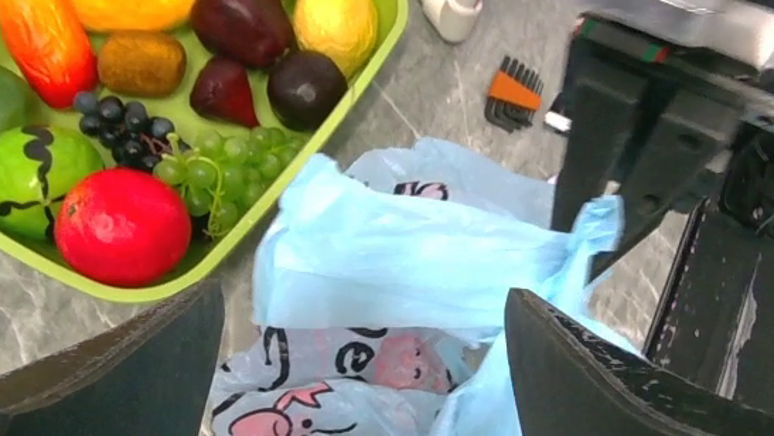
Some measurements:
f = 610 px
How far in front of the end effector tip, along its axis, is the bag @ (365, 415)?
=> Approximately 4.5 cm.
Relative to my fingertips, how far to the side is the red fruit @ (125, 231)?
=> 15.3 cm to the left.
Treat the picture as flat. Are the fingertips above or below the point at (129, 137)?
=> Below.
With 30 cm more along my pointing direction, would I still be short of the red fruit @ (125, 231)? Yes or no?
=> No.
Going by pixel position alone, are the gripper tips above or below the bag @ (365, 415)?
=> Above.
